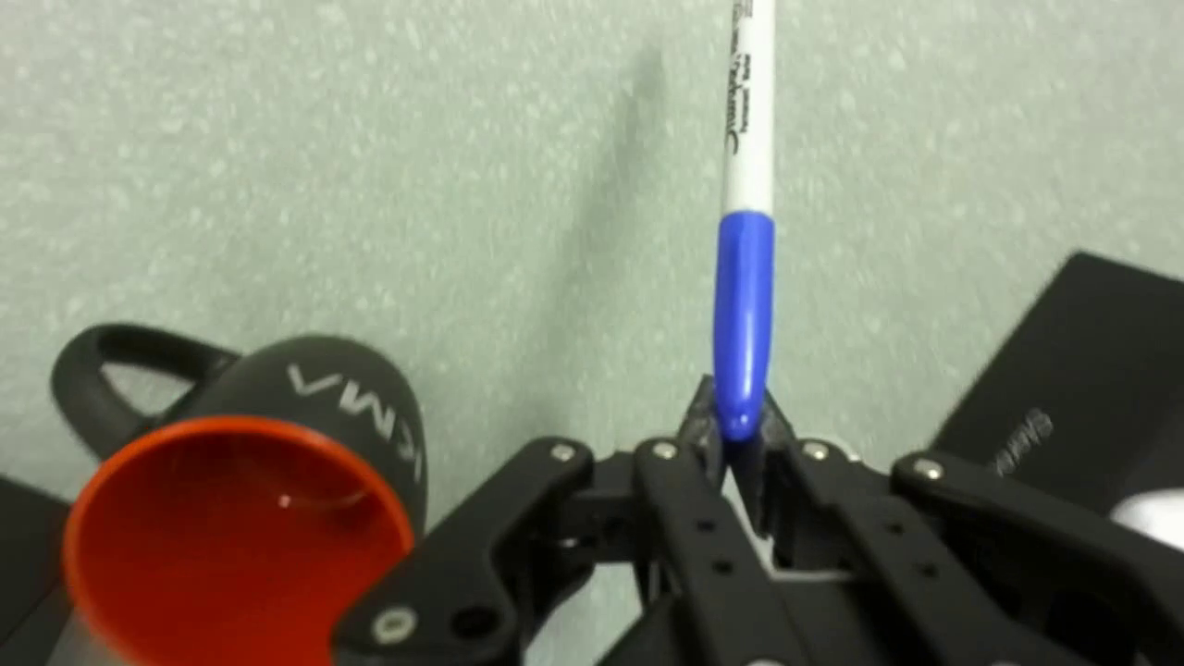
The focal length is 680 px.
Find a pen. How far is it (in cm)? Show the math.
Pixel: (742, 334)
Opposite edges: (721, 219), (772, 221)
Size in the image = √((772 - 721)² + (221 - 219)²) = 51 px
Real size ≈ 1.1 cm
Depth = focal length · real size / size in the image = 680 · 1.1 / 51 = 14.7 cm
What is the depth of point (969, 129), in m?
0.26
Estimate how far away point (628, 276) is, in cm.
25.9
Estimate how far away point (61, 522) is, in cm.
25.3
